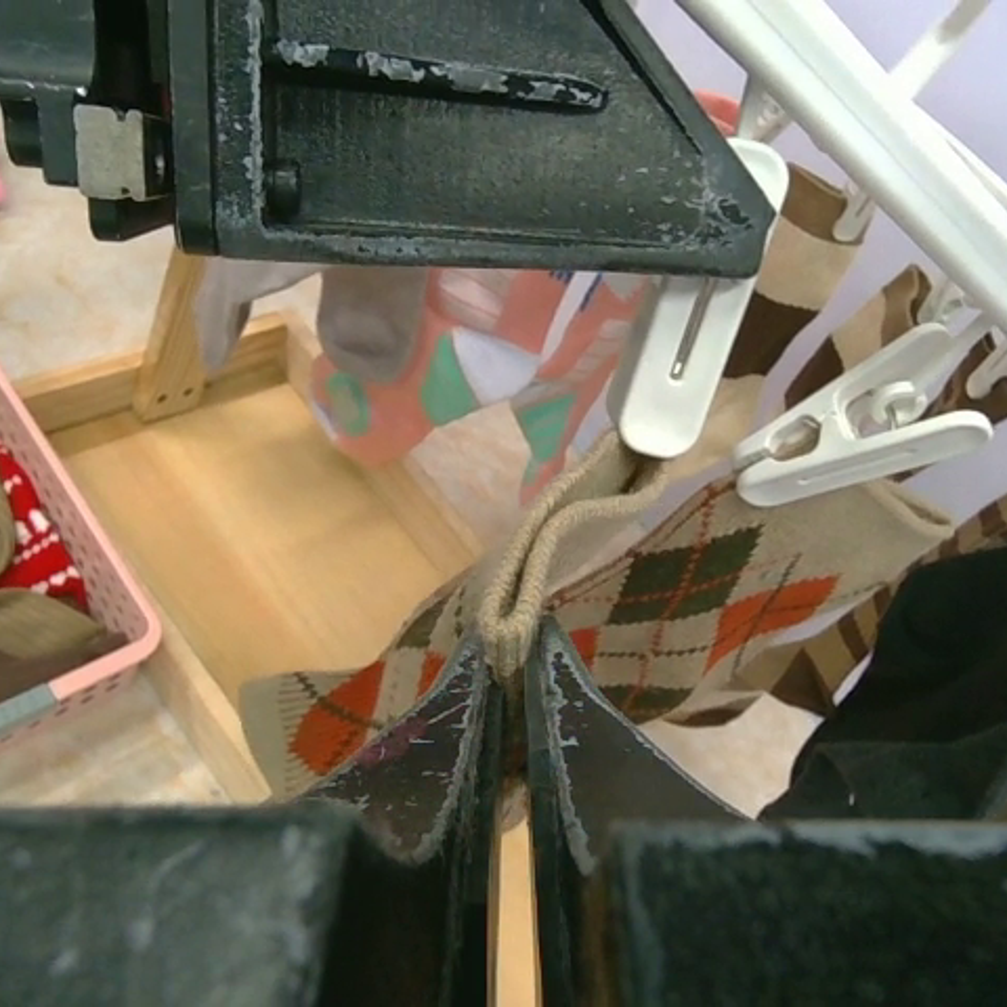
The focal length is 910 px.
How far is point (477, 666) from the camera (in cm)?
11.7
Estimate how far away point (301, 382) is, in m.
0.732
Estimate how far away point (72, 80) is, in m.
0.093
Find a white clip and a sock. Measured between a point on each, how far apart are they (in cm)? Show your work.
White clip: pixel (854, 435), depth ≈ 18.8 cm
Sock: pixel (997, 680), depth ≈ 34.9 cm
Gap across the image ≈ 13.8 cm
Depth gap = 34.9 - 18.8 = 16.1 cm
Straight-line distance = √(gap across the image² + depth gap²) = √(13.8² + 16.1²) = 21.2 cm
